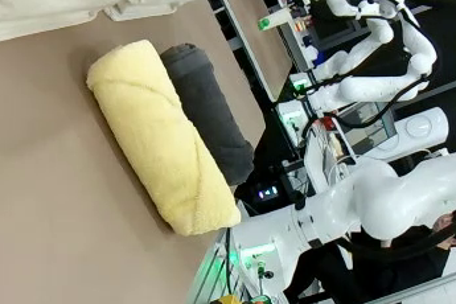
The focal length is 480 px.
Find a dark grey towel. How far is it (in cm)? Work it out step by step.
Position in the image: (209, 110)
Opposite edges: (178, 46), (243, 181)
Size in pixels = √((243 − 178)² + (181 − 46)²) = 150 px
Actual size ≈ 20.6 cm
Distance = focal length × actual size ÷ size in pixels = 480 × 20.6 ÷ 150 = 65.9 cm
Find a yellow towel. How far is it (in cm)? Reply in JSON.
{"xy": [161, 135], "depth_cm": 47.2}
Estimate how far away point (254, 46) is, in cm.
209.0
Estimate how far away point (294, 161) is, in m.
2.193
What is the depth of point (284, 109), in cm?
220.3
